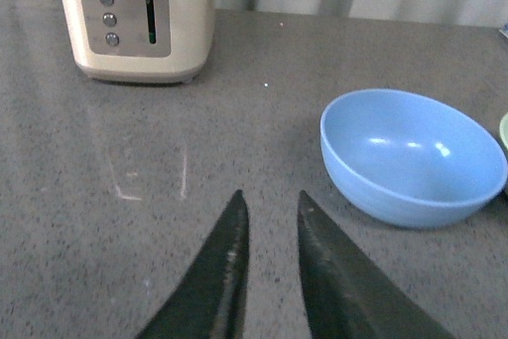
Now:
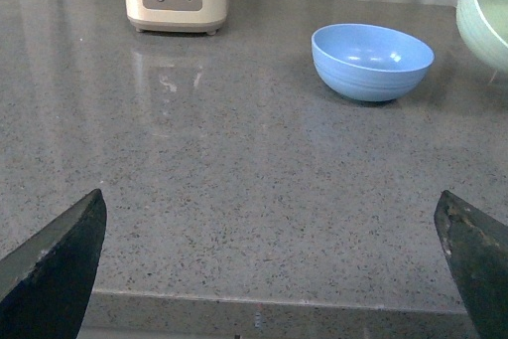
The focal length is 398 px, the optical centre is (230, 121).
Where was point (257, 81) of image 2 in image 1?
[241, 174]
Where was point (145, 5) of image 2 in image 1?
[93, 49]
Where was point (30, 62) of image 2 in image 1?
out of view
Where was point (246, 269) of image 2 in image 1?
out of view
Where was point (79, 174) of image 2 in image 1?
out of view
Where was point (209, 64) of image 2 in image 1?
[178, 138]
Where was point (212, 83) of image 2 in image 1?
[177, 178]
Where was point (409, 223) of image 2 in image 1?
out of view
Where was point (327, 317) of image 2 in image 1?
out of view
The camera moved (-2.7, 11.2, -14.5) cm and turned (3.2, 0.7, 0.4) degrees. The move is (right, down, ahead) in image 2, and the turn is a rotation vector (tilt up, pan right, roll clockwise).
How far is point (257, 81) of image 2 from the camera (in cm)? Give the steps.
Same point in image 1: (241, 174)
Lens distortion: small
Without the rotation = (241, 174) rotated by (-3.2, -0.7, -0.4) degrees = (237, 197)
Shift in y = 197 - 81 = 116 px
Pixels from centre = 197 - 121 = 76 px
Depth = (focal length * move down - pixels from centre * move ahead) / shift = (398 * 11.2 - 76 * (-14.5)) / 116 = (4457.6 - (-1102)) / 116 = 5559.6 / 116 = 47.9 cm
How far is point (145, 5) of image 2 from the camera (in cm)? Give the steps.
Same point in image 1: (93, 49)
Lens distortion: small
Without the rotation = (93, 49) rotated by (-3.2, -0.7, -0.4) degrees = (88, 72)
Shift in y = 72 - 5 = 67 px
Pixels from centre = 72 - 121 = -49 px
Depth = (focal length * move down - pixels from centre * move ahead) / shift = (398 * 11.2 - (-49) * (-14.5)) / 67 = (4457.6 - 710.5) / 67 = 3747.1 / 67 = 55.9 cm
